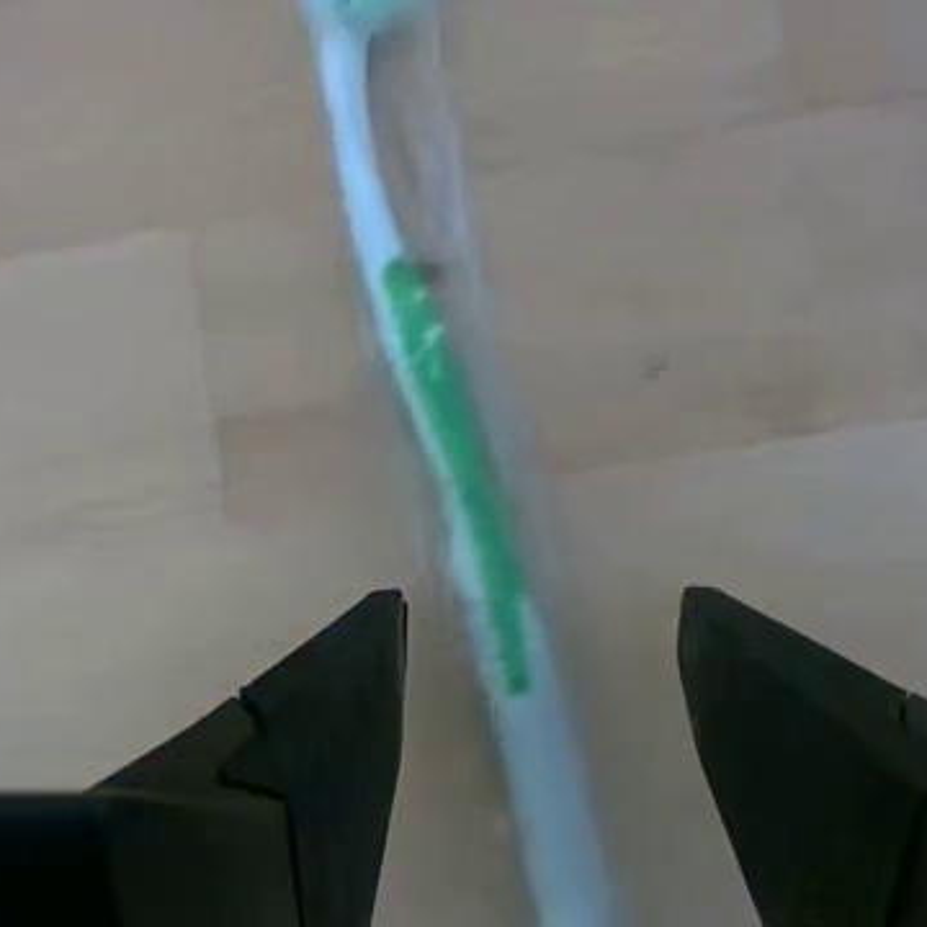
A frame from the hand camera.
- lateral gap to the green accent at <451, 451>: 0.011 m to the left
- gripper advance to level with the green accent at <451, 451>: 0.016 m
